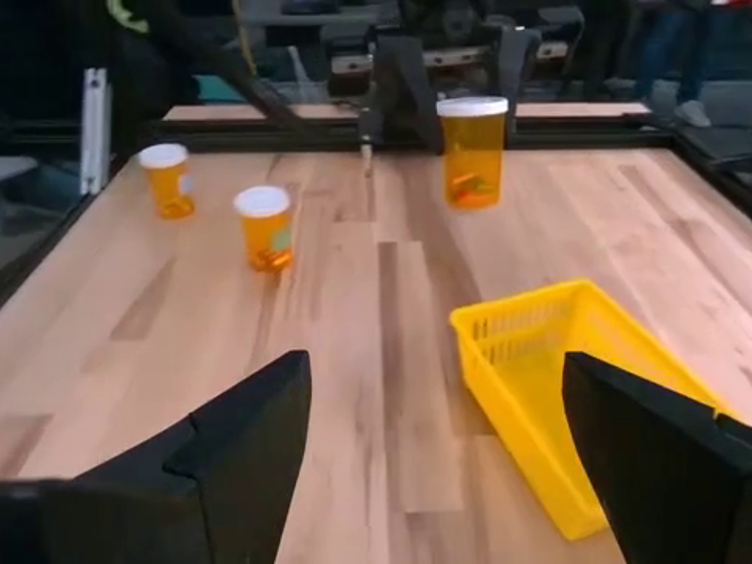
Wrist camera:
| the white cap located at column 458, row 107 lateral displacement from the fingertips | right 3 cm |
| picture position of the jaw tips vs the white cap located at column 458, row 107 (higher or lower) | lower |
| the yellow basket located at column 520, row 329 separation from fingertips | 26 cm |
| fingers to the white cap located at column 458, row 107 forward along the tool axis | 23 cm |
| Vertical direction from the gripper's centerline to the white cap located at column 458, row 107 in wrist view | up |
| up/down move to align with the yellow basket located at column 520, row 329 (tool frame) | down 10 cm |
